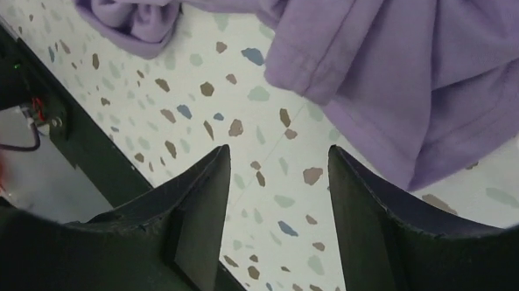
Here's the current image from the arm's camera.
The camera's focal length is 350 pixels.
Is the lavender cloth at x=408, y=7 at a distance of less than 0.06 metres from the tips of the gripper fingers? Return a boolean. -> False
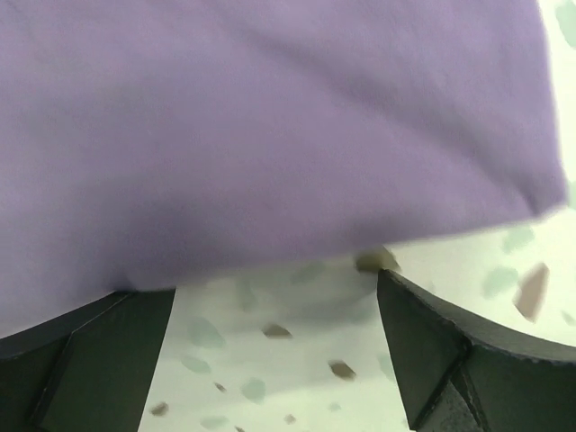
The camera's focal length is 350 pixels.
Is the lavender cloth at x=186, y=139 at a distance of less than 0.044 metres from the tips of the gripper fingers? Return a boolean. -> False
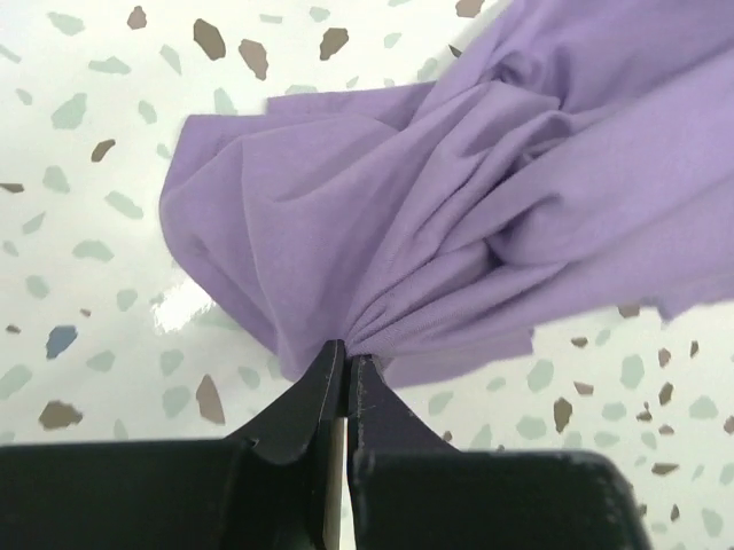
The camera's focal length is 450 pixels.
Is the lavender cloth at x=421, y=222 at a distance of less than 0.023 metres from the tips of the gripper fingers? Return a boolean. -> False
